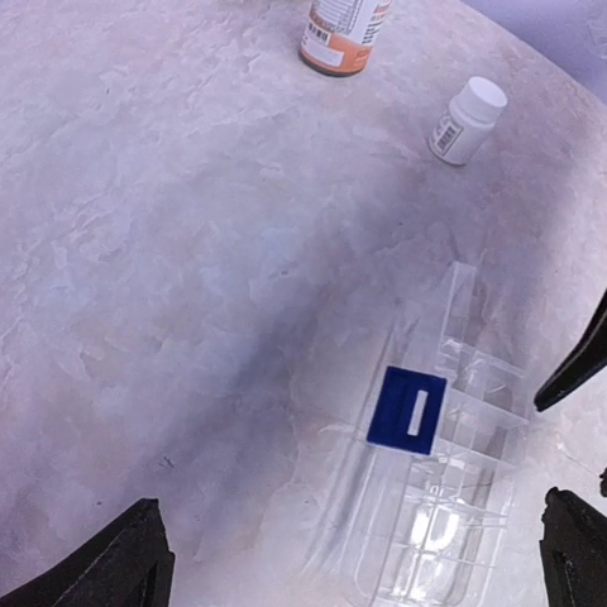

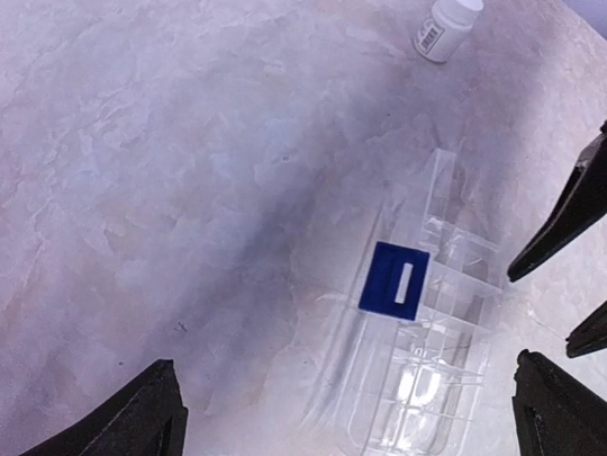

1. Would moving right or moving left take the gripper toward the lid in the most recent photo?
Right.
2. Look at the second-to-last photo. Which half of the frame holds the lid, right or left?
Right.
